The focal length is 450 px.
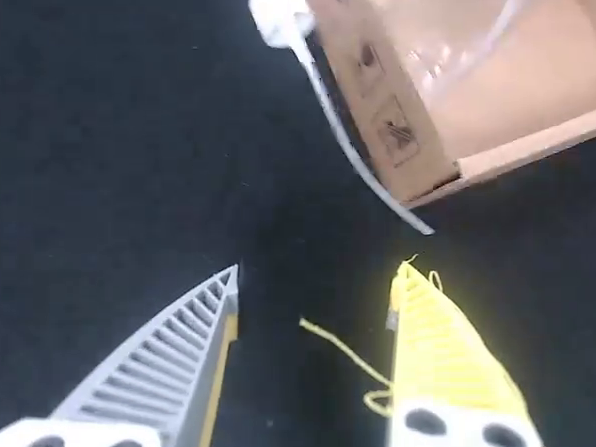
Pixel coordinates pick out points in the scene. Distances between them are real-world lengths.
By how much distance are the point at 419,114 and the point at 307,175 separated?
0.057 metres

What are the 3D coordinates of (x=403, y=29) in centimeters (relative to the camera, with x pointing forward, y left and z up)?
(22.7, -5.3, 9.7)

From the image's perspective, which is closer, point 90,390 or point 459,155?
point 90,390

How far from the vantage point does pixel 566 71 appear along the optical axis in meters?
0.240

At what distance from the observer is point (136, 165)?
0.187 metres

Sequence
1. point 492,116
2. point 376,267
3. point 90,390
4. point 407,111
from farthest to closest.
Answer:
point 492,116 → point 376,267 → point 407,111 → point 90,390

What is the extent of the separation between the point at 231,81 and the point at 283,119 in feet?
0.095

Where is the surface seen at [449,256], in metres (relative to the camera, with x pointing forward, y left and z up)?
(0.203, -0.067, -0.015)

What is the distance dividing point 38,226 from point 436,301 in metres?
0.148

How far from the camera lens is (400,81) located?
163 millimetres

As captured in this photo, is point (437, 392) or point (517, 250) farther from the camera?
point (517, 250)

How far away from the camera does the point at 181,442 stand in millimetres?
79

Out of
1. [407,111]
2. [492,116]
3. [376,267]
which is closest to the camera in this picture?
[407,111]

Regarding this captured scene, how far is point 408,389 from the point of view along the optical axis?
8.9 cm

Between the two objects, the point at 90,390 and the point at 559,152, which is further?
the point at 559,152

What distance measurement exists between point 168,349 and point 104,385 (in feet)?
0.047

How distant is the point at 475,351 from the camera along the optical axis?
98 mm

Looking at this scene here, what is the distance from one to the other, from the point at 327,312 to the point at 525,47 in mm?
176

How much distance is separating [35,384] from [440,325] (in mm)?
142

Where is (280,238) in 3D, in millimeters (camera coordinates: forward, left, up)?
(191, 7, -6)

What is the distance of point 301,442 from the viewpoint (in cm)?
17.3

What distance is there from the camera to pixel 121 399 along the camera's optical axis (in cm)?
8.4

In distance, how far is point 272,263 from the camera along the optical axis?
0.188 metres
